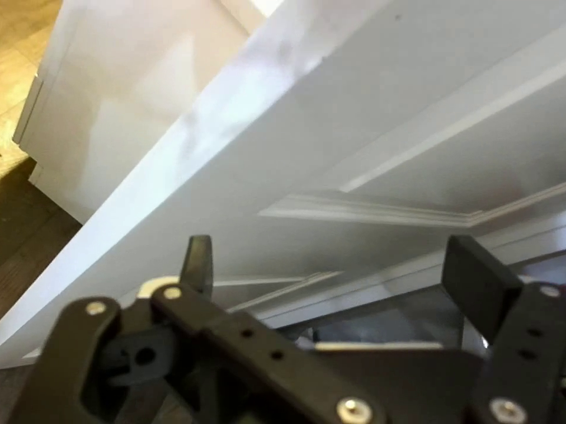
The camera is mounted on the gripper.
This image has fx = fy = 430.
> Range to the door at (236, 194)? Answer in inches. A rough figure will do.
It's about 10 in away.
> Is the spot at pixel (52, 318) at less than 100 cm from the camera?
yes
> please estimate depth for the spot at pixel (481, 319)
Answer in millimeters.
I'd estimate 141 mm.
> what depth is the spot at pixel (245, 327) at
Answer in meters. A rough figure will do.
0.09 m.
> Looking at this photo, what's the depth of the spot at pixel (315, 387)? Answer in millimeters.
About 75 mm from the camera.
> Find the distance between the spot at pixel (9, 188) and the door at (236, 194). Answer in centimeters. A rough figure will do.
About 112 cm.
